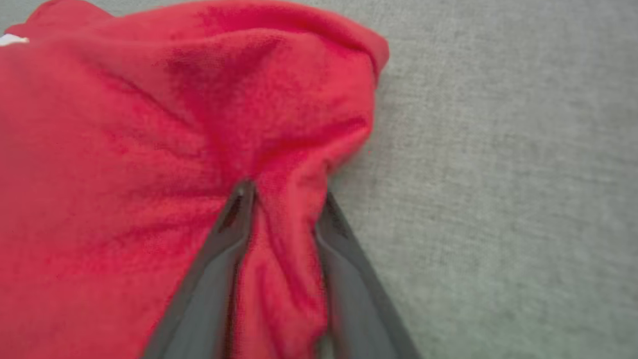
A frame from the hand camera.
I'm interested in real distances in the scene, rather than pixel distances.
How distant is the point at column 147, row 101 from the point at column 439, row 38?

~10.9 cm

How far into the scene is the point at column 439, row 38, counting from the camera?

12.5 cm from the camera.

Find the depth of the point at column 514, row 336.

It's about 7.2 cm away.

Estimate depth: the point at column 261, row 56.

The depth is 8.3 cm.

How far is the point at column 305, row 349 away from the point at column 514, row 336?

Around 4.5 cm, point to point.

